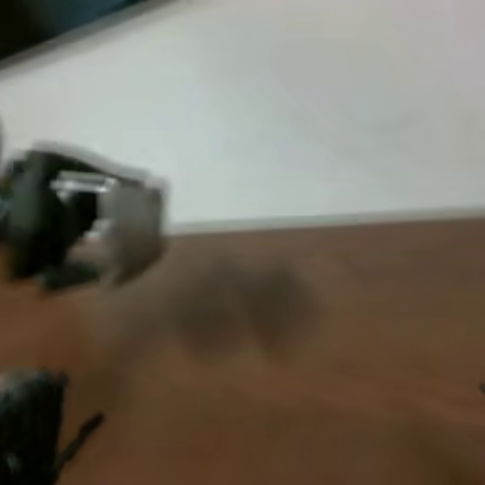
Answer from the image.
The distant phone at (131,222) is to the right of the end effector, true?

No.

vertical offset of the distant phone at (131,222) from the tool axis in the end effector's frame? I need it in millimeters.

Down by 63 mm.

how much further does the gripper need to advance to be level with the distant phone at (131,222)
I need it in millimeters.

254 mm.

